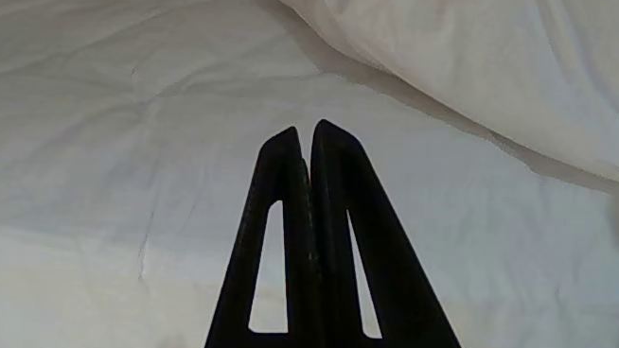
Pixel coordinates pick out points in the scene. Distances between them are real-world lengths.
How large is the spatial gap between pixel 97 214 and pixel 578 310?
1.137 feet

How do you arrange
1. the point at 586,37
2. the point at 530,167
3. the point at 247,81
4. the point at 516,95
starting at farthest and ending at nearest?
the point at 247,81 → the point at 530,167 → the point at 516,95 → the point at 586,37

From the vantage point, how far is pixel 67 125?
48.7cm

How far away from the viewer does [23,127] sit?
48.3 centimetres

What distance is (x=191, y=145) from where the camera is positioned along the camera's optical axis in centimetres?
48.0

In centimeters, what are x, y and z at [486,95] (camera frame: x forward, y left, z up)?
(46.0, -12.6, 5.7)

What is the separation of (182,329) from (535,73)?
31.7 cm

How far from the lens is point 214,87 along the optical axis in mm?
528

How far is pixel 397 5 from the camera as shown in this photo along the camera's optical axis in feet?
1.545

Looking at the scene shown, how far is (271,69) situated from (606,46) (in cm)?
26.3

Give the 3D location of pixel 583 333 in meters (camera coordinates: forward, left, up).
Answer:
(0.453, -0.190, -0.112)

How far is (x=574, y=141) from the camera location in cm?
44.5

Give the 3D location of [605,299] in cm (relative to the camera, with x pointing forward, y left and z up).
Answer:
(44.2, -20.0, -8.6)

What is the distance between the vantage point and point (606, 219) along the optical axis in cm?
46.2

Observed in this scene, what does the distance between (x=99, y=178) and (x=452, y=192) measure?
26.4 cm

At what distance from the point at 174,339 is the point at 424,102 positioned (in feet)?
0.926

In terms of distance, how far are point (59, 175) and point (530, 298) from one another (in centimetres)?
35.3

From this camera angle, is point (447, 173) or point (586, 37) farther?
point (447, 173)

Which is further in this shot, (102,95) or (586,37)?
(102,95)

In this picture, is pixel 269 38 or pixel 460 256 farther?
pixel 269 38

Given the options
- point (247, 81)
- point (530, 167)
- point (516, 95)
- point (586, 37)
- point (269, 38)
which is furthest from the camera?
point (269, 38)

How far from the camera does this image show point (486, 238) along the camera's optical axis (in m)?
0.448

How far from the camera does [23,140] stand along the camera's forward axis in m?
0.475
